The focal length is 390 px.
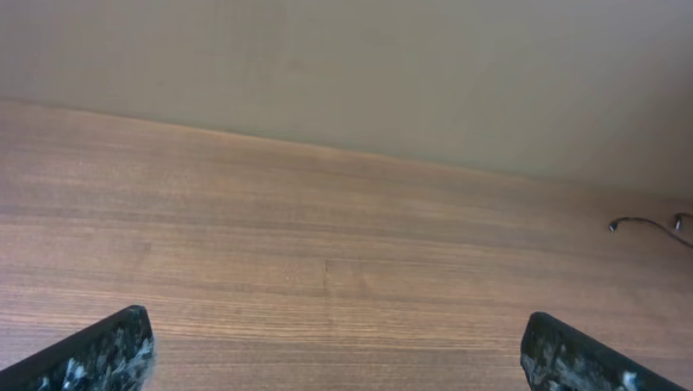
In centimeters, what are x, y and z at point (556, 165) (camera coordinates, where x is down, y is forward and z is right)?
(-5.8, 73.3, 39.9)

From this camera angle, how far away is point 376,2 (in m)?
0.543

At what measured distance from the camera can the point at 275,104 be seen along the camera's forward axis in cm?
59.9

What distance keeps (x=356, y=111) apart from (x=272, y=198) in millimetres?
236

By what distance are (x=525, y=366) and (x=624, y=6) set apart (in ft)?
2.337

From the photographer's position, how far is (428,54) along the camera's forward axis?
59.2 centimetres

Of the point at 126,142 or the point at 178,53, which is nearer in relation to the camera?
the point at 126,142

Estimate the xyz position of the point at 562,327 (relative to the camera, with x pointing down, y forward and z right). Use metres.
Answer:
(0.028, 0.083, 0.046)

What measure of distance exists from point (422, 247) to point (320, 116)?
0.936ft

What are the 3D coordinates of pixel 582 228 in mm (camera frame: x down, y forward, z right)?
(50, 588, 360)

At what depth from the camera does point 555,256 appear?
0.497m

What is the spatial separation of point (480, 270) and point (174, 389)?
1.068 ft

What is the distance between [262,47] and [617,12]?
549 millimetres

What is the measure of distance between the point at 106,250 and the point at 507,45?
1.981ft

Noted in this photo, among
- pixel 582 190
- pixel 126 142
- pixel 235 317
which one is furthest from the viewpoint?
pixel 582 190

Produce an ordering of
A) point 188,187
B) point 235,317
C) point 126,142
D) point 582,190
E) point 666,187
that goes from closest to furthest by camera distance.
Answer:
point 235,317, point 188,187, point 126,142, point 582,190, point 666,187

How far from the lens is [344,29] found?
1.823ft

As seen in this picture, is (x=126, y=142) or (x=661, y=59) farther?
(x=661, y=59)

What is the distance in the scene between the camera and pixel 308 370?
280mm

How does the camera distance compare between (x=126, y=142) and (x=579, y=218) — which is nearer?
(x=126, y=142)

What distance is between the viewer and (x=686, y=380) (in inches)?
14.07

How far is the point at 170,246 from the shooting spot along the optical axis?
0.356 meters

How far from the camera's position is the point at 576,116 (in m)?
0.683
